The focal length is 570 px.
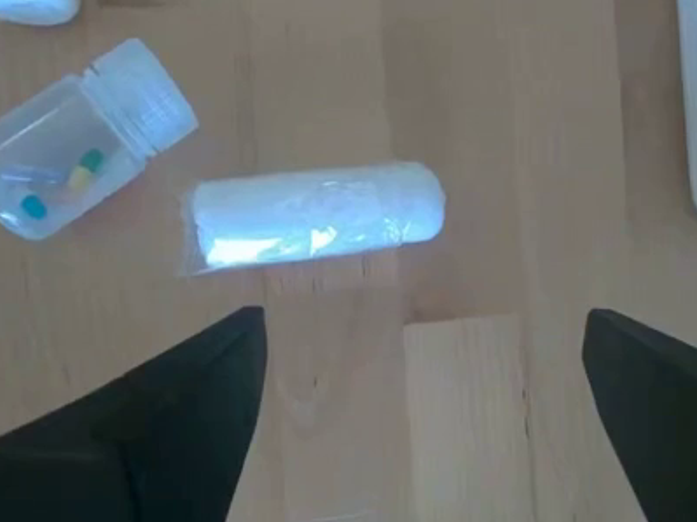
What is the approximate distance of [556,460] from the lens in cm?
20.7

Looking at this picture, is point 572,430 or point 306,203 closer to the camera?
point 306,203

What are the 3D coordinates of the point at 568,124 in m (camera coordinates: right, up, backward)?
(0.083, 0.051, -0.211)

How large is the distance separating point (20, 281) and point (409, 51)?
0.495 ft

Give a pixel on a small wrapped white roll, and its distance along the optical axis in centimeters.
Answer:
(317, 217), 17.7 centimeters

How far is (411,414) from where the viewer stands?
200mm

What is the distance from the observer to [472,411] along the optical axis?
0.666ft

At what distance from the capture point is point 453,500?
201mm

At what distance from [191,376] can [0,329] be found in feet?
0.43

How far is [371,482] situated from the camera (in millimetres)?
197

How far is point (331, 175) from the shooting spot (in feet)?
0.60

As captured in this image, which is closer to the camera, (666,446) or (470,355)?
(666,446)

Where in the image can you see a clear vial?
(72, 161)

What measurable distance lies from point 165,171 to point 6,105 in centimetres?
5.2

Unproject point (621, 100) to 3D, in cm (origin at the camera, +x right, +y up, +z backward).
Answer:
(10.5, 6.2, -21.5)

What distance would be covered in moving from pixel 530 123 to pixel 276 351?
124 millimetres

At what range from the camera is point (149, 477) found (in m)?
0.07

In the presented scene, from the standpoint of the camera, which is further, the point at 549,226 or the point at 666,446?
the point at 549,226

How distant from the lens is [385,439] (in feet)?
0.65
